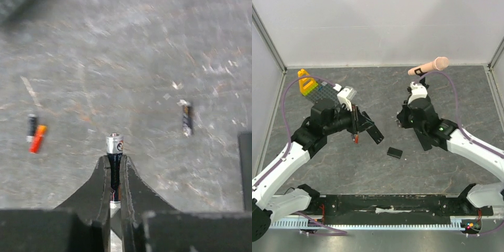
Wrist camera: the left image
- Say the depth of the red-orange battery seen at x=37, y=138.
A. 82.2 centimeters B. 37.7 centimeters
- B
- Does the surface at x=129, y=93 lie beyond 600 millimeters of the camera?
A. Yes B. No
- B
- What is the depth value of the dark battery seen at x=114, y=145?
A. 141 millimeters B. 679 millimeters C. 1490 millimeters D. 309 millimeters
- A
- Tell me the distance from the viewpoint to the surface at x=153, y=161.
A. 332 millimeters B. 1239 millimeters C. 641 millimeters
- A
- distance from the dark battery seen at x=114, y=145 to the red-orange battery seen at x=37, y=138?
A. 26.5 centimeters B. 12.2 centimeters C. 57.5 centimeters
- A
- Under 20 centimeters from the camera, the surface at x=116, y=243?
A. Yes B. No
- A
